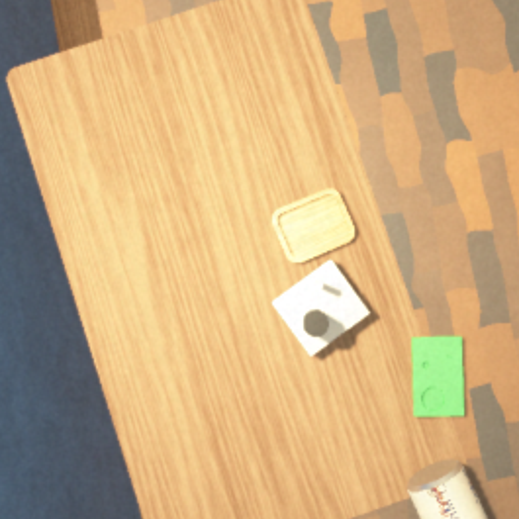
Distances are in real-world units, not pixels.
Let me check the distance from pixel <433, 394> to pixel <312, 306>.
approximately 18 centimetres

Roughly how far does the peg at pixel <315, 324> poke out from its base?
approximately 6 centimetres

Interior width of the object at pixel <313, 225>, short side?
approximately 5 centimetres

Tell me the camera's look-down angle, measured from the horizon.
approximately 86 deg

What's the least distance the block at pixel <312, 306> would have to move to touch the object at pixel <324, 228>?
approximately 1 centimetre

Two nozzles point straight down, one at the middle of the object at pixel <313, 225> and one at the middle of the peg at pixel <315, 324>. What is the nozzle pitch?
approximately 11 centimetres

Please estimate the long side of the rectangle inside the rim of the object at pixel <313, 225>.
approximately 7 centimetres

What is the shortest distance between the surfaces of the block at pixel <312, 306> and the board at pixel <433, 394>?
approximately 6 centimetres

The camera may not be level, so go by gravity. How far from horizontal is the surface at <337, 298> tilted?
approximately 0 deg

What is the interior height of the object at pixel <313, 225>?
approximately 1 centimetre

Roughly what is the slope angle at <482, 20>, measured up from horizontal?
approximately 0 deg

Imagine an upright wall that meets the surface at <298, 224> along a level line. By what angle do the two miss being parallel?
approximately 90 deg

